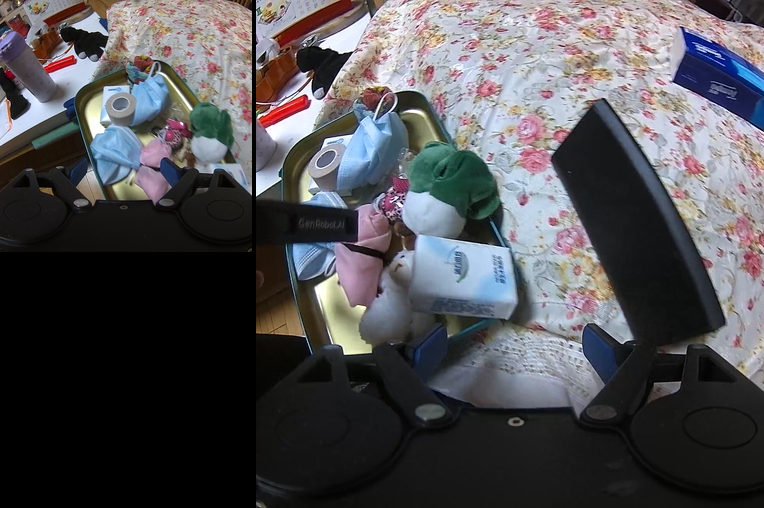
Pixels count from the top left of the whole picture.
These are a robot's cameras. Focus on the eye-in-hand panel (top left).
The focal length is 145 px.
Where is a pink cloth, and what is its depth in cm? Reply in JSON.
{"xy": [152, 157], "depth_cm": 18.1}
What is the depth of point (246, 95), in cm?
16.9
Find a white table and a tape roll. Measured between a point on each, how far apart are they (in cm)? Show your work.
White table: at (26, 108), depth ~ 31.2 cm
Tape roll: at (121, 110), depth ~ 20.0 cm
Offset in the image plane ~ 25.1 cm
Depth offset = 31.2 - 20.0 = 11.2 cm
Total distance = sqrt(offset in the image plane**2 + depth offset**2) = sqrt(25.1**2 + 11.2**2) = 27.5 cm
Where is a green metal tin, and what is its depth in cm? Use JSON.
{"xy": [84, 97], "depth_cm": 27.5}
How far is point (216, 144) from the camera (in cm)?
14.8
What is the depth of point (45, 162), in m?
0.53
